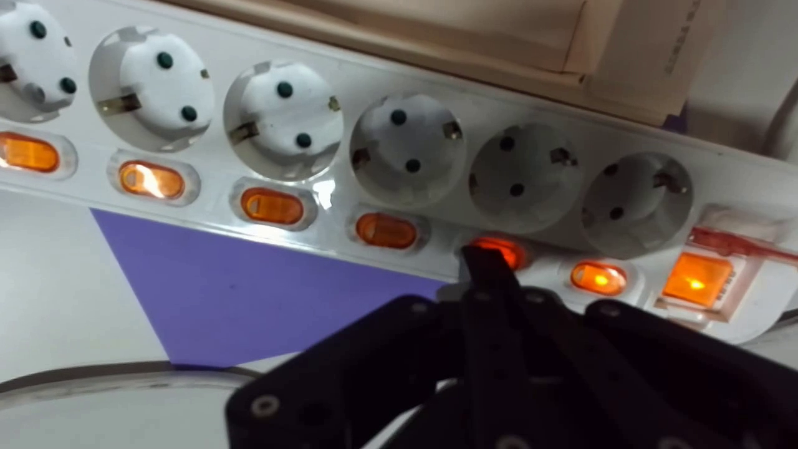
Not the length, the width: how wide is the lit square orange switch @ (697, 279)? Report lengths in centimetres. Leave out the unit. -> 2.2
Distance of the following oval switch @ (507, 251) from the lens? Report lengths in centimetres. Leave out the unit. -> 17.0
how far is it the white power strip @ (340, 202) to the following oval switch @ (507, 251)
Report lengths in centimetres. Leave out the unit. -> 6.4
